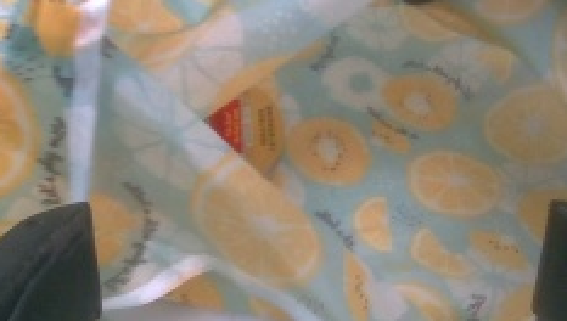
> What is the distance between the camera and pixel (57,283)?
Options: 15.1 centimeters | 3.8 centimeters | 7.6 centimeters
7.6 centimeters
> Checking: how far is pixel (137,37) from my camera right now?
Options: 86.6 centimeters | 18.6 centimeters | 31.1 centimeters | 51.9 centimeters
18.6 centimeters
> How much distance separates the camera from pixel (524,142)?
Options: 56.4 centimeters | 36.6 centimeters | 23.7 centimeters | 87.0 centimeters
23.7 centimeters
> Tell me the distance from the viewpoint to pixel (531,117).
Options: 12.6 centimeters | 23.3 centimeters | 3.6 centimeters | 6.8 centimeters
23.3 centimeters
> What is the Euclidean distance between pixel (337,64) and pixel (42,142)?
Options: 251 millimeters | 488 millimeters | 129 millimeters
129 millimeters
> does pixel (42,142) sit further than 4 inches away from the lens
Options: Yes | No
Yes
